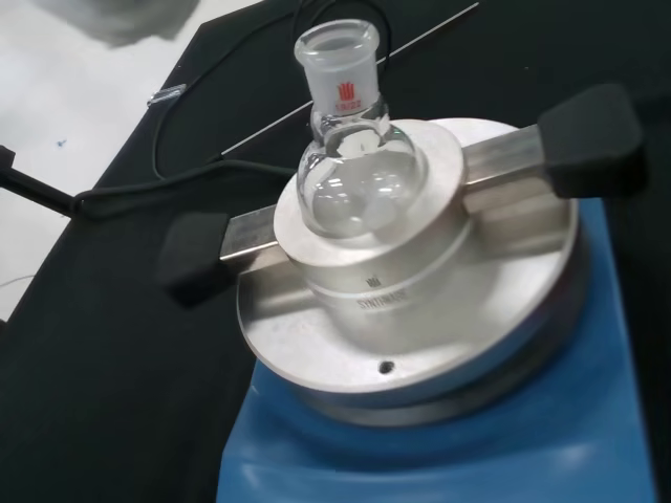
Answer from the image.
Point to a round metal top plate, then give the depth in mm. (418,314), 232 mm
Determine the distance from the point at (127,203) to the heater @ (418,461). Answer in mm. Roughly 424 mm
